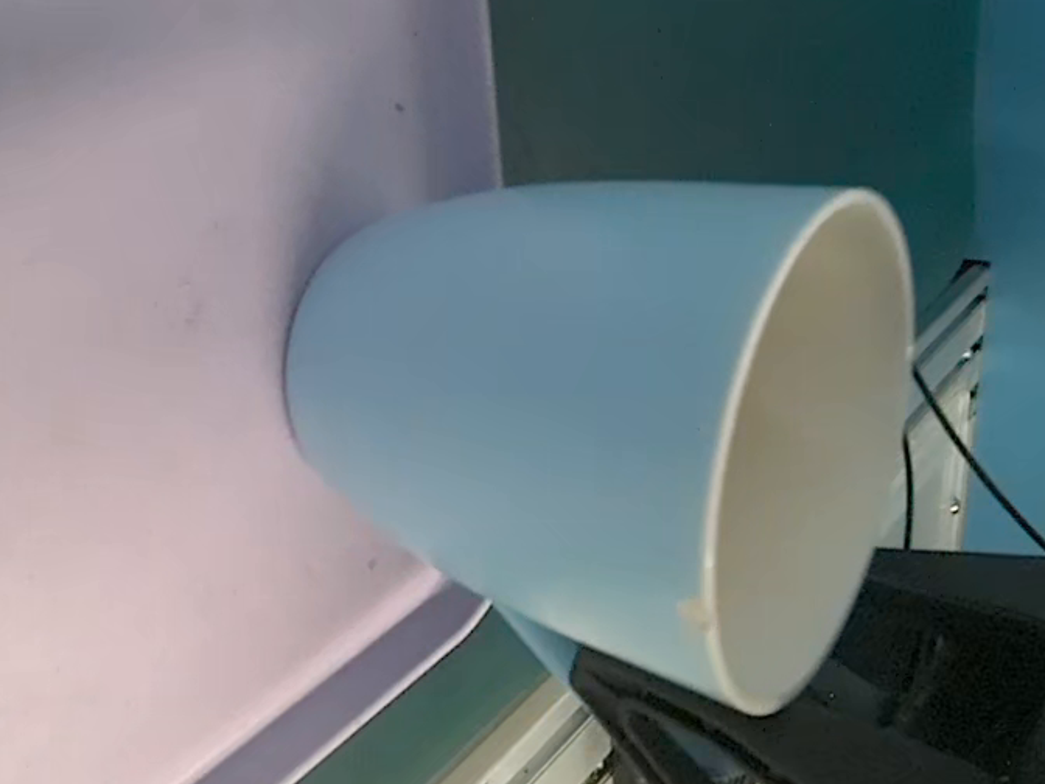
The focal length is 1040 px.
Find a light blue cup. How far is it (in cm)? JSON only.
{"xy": [588, 377], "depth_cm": 16.6}
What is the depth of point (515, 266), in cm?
18.4
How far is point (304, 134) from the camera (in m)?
0.210
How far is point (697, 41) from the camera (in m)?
0.320
